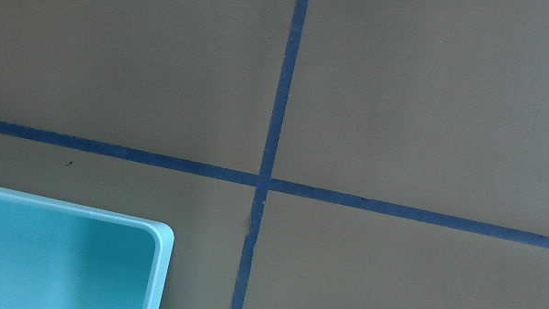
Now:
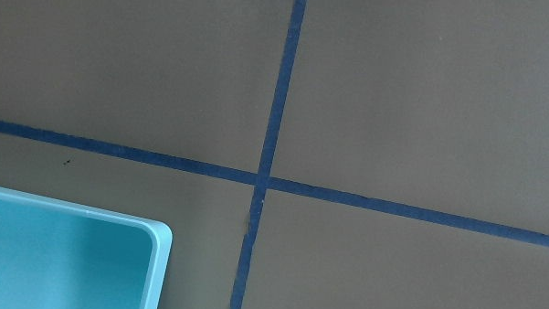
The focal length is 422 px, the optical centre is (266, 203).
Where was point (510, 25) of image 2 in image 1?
[509, 28]
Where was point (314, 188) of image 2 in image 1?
[315, 190]
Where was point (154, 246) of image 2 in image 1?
[157, 247]
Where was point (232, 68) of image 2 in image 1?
[233, 70]
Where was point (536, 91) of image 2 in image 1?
[535, 94]
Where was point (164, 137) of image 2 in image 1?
[166, 139]
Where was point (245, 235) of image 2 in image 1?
[246, 236]
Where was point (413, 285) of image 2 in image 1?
[413, 286]
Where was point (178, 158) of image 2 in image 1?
[180, 160]
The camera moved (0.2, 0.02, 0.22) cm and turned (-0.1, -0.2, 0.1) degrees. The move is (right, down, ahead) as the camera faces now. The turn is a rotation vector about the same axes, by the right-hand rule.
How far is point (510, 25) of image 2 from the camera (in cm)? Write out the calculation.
Match in image 1: (509, 28)
Lens distortion: small
Corrected for the turn = (509, 28) rotated by (0.1, 0.2, -0.1) degrees = (511, 26)
Shift in x = 511 - 510 = 1 px, too small to triangulate
Estimated depth ≈ 36.4 cm
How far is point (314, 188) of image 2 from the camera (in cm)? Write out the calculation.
Match in image 1: (315, 190)
Lens distortion: small
Corrected for the turn = (315, 190) rotated by (0.1, 0.2, -0.1) degrees = (316, 189)
Shift in x = 316 - 314 = 2 px, too small to triangulate
Estimated depth ≈ 35.9 cm
